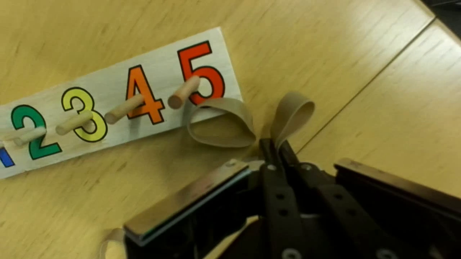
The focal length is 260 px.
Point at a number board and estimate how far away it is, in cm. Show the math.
Pixel: (161, 85)
Edge pixels: (99, 70), (123, 143)
Apparent size = √((123 - 99)² + (143 - 70)²) = 77 px
Real size ≈ 5.3 cm
Distance = focal length × real size / apparent size = 260 × 5.3 / 77 = 17.9 cm
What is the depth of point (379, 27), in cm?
16.2
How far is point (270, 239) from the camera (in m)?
0.07
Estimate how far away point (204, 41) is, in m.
0.17
